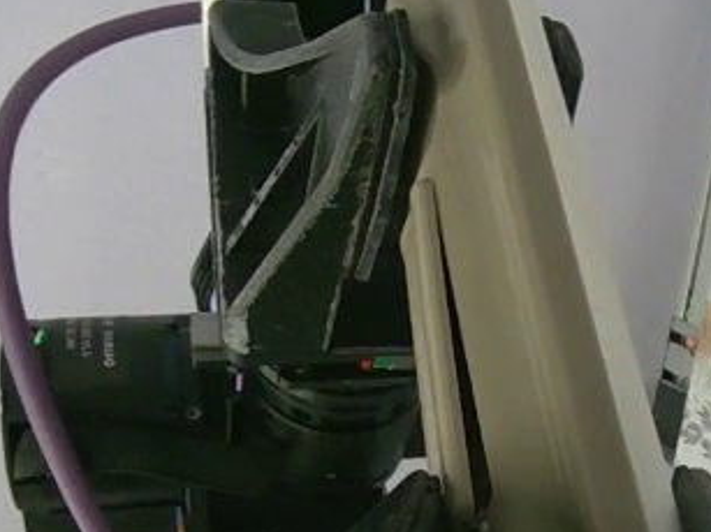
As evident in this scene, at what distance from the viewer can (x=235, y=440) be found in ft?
1.052

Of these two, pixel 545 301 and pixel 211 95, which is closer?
pixel 545 301

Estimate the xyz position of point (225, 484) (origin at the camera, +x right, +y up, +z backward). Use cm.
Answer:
(-3.9, -6.8, -31.8)

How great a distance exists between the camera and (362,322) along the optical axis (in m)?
0.215

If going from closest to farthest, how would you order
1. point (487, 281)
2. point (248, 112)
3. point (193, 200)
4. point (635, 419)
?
point (635, 419) → point (487, 281) → point (248, 112) → point (193, 200)

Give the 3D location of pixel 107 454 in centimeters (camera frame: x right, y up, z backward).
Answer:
(-6.9, -5.4, -30.1)

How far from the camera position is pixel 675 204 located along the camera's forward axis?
0.738m

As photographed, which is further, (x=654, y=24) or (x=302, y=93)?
(x=654, y=24)

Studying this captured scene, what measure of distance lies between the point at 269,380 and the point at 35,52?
0.413 metres

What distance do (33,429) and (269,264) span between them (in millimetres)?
120

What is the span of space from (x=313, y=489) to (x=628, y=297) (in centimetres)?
48.0

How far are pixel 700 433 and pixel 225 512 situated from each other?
411 millimetres

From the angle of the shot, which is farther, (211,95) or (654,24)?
(654,24)

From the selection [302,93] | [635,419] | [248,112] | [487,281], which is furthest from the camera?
[248,112]

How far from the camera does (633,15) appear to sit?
2.313 feet

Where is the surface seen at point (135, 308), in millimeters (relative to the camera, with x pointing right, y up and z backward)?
(-134, -29, -675)

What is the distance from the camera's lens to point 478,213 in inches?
5.91

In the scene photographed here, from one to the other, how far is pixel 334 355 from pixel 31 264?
47.6 centimetres

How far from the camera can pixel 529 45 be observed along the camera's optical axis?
0.161m

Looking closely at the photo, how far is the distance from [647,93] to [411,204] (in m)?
0.595

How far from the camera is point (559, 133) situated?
150mm

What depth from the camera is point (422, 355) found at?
0.531 feet

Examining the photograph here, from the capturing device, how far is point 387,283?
0.208m
